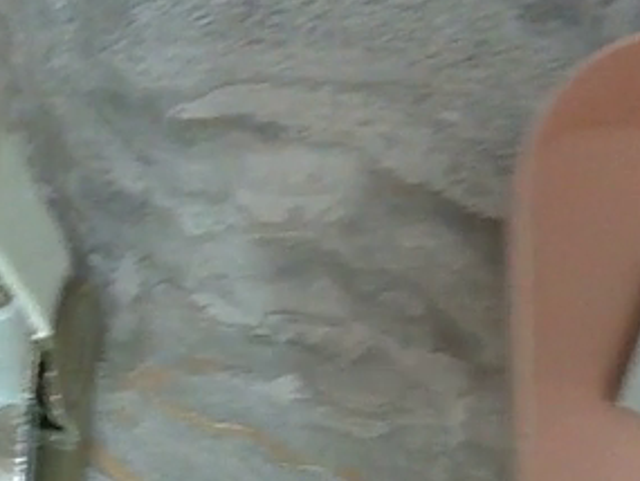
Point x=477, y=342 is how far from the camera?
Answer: 0.16 metres
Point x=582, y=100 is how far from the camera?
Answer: 0.15 metres
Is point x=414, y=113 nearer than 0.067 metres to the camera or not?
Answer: no
